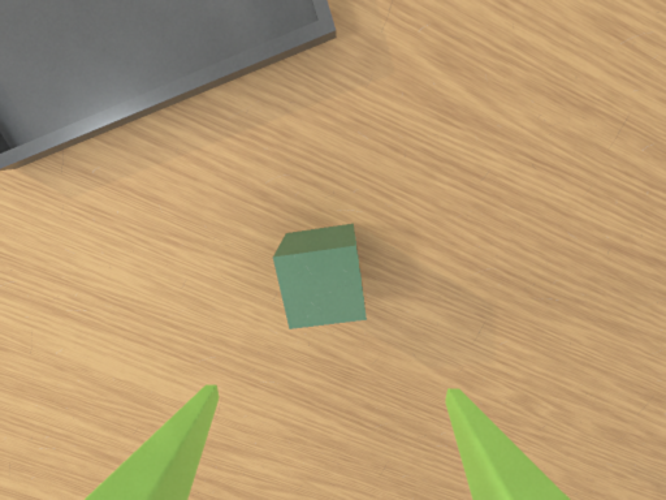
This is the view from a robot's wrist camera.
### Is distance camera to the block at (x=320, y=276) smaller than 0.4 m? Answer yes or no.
yes

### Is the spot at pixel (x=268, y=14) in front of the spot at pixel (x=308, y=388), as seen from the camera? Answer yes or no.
yes

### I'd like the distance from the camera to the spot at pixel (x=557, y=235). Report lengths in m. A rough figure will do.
0.25 m from the camera.

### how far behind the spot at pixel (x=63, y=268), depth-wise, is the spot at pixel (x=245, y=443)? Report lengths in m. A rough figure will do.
It's 0.06 m deeper.

